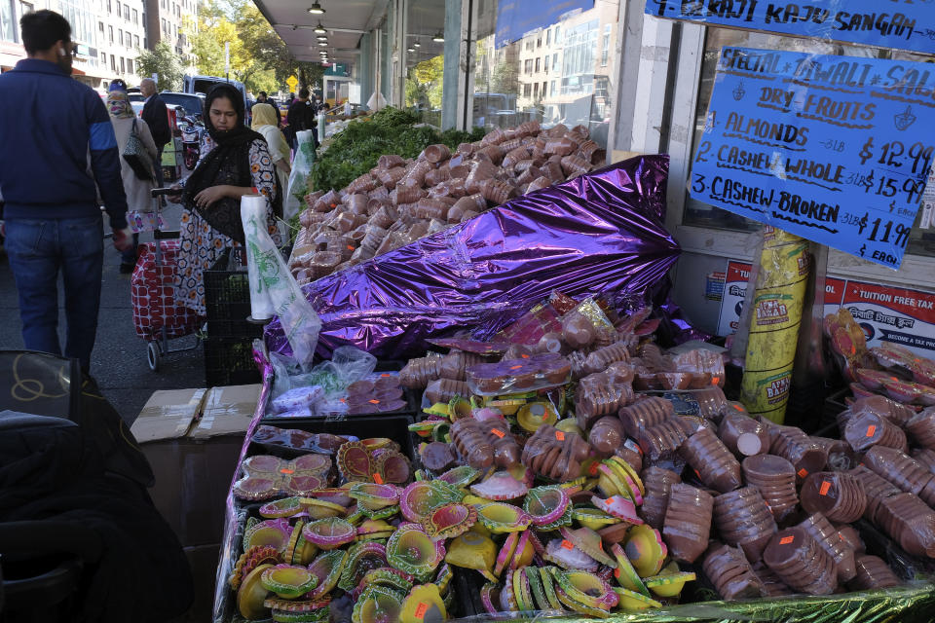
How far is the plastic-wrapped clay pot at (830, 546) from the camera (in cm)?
184.5
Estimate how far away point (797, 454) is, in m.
2.146
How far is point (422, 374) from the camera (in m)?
2.852
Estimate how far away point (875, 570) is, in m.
1.852
